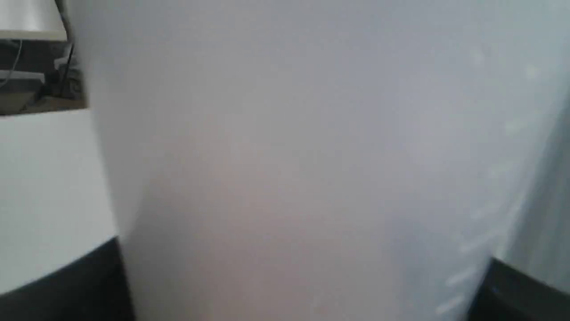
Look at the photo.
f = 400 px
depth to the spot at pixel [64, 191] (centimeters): 48.3
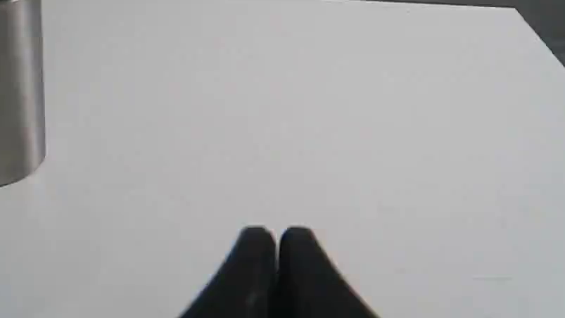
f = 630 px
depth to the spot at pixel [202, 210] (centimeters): 39.0
